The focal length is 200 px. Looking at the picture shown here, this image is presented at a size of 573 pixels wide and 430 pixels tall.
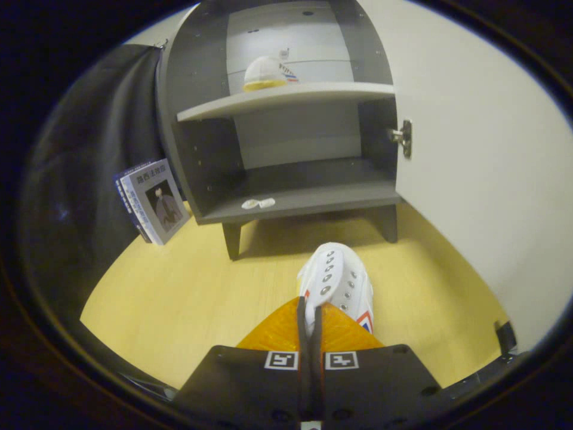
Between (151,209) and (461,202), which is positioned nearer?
(461,202)

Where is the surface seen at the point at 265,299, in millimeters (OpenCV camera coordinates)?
(-37, 155, 288)

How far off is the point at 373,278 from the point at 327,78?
552 mm

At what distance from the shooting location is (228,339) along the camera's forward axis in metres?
0.23

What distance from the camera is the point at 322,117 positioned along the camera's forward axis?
0.45 m

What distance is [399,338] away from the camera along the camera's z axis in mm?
172

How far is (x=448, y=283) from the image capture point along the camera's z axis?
21.8 cm

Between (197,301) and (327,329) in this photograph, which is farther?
(197,301)

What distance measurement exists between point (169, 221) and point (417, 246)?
64.5 cm

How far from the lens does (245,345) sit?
0.261 feet

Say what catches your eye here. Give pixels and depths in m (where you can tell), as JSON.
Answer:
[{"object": "white shoe", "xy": [336, 282]}, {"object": "metal hinge", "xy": [404, 138], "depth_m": 0.201}, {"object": "grey shoe cabinet", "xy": [283, 125], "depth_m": 0.474}, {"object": "black cloth wall", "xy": [92, 161]}, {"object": "small white scrap", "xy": [254, 203], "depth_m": 0.315}, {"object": "book", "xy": [153, 200], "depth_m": 0.454}]

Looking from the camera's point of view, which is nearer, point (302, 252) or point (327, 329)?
point (327, 329)

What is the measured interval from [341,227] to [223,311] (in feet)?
1.01

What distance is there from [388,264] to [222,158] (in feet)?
1.35

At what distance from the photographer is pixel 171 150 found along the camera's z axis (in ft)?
0.81

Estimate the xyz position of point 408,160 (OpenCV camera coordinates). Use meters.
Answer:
(0.155, -0.084, 0.209)

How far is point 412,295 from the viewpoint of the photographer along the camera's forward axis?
0.23 m

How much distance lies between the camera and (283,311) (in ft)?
0.40
